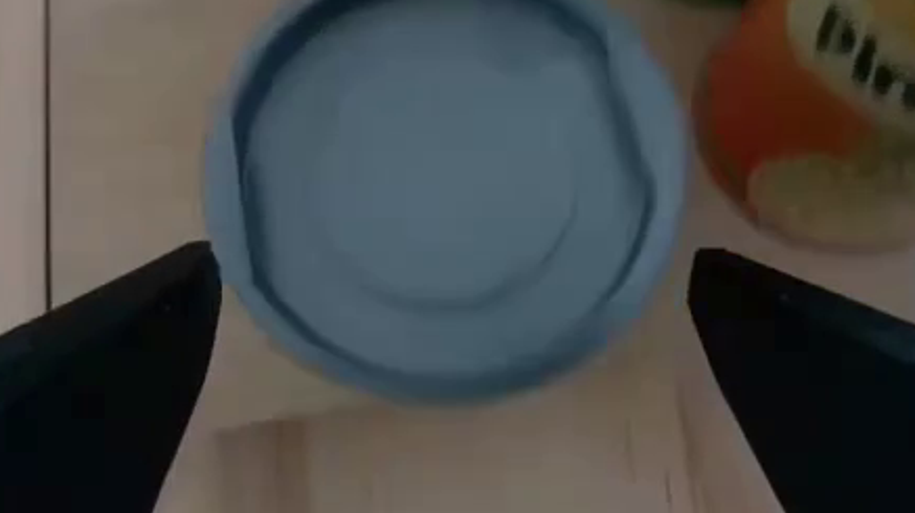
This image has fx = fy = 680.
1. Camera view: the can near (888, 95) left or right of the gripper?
Right.
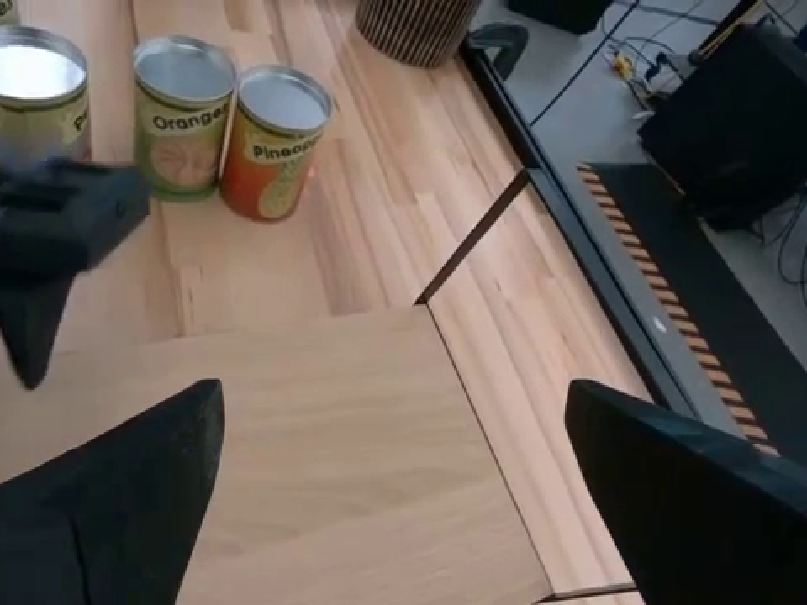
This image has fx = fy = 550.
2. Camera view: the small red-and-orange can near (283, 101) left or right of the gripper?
Left.
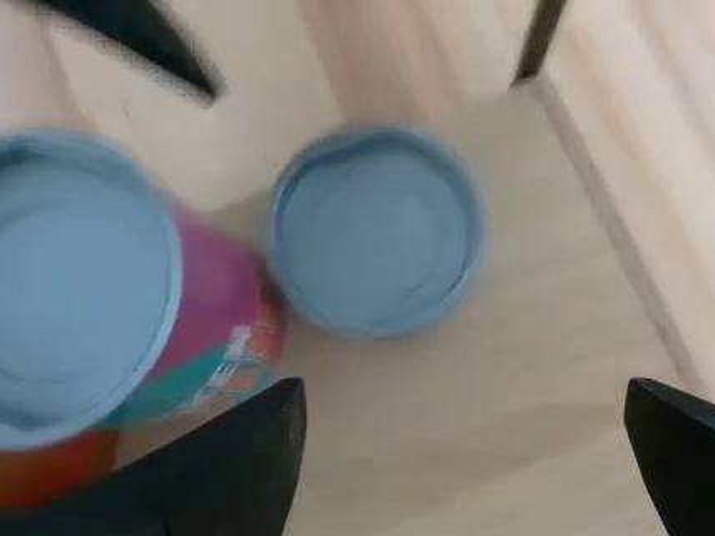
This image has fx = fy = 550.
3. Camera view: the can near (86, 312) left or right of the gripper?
Left.
